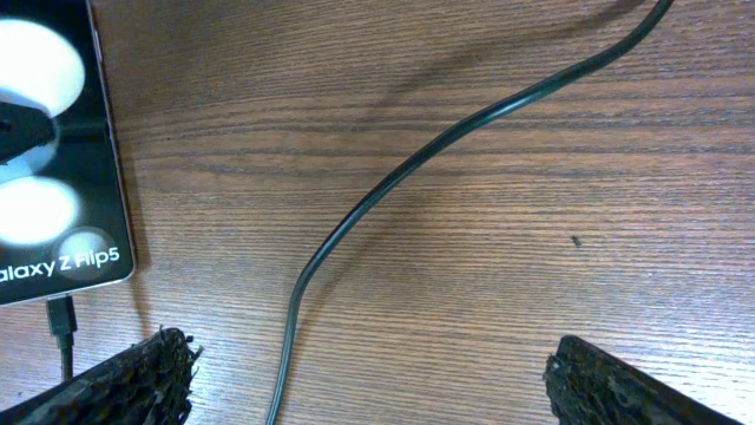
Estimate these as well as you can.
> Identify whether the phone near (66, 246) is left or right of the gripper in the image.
left
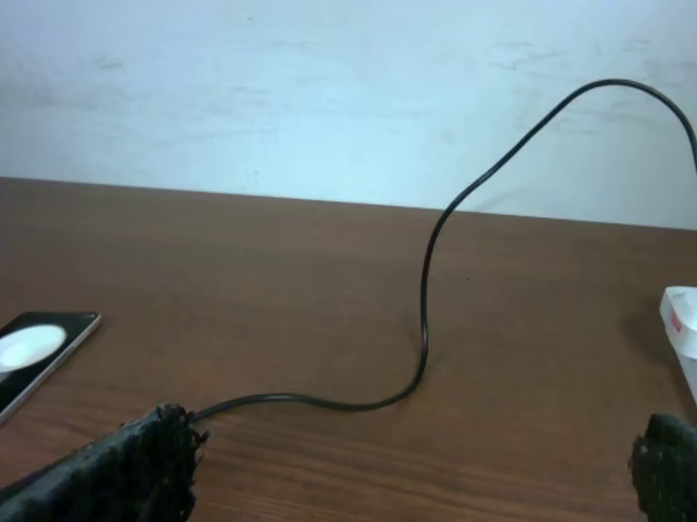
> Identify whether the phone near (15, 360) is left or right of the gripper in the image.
left
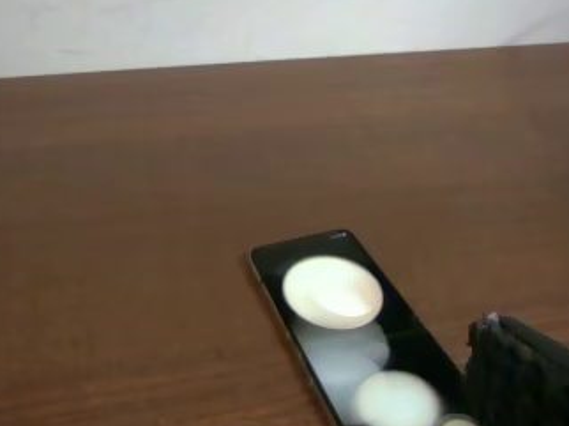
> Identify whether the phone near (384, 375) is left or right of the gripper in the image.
right
